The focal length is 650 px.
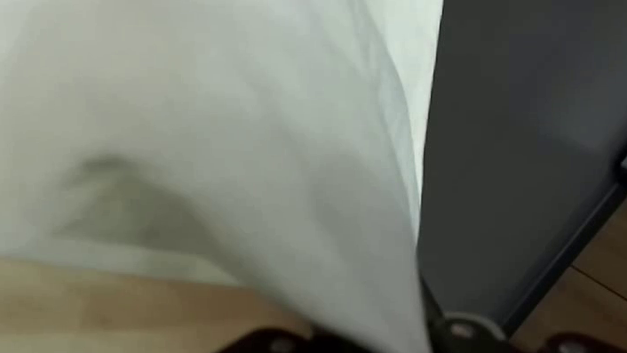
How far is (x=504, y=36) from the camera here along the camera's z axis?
1666mm

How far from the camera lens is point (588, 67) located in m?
1.907

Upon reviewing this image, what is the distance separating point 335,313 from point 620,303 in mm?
2148

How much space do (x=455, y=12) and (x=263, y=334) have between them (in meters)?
1.508

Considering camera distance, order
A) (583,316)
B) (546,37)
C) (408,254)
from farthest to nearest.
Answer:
(583,316)
(546,37)
(408,254)

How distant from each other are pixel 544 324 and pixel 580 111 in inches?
27.06

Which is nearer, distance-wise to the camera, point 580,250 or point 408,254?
point 408,254

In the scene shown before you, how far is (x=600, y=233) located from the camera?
2.188m

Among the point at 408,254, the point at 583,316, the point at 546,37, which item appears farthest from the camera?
the point at 583,316

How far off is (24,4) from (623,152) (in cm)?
225.9

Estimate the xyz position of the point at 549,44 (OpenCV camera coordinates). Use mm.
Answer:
(608, -339, 1776)

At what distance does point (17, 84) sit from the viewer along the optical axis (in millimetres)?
204

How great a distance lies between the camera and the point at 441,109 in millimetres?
1644

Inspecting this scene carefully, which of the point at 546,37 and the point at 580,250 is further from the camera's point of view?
the point at 580,250

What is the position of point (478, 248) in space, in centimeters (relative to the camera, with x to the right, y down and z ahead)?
(48.9, 21.8, 197.2)

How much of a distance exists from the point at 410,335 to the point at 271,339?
0.028 meters

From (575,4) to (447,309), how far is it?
921 mm

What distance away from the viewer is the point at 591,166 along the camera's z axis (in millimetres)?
2120

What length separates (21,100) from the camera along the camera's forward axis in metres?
0.203

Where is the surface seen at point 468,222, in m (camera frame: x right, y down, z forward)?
(0.440, 0.135, 1.892)

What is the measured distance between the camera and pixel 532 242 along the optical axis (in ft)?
6.936

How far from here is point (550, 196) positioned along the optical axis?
6.781 feet
